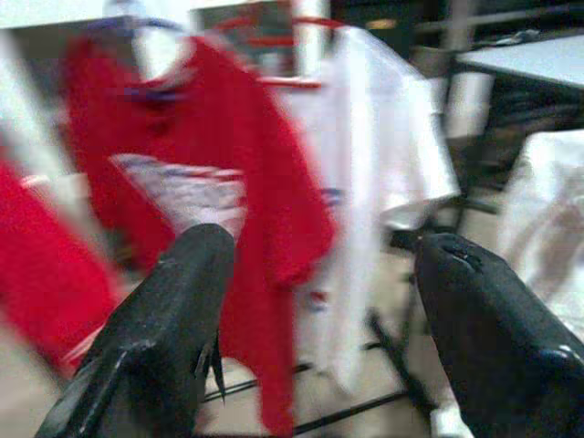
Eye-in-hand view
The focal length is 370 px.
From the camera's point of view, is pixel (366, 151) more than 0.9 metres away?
no
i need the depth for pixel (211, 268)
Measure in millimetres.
80
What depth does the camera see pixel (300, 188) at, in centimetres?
41.5
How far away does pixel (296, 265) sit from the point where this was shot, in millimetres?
447
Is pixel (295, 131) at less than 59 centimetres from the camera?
yes
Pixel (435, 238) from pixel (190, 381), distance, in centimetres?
6.3
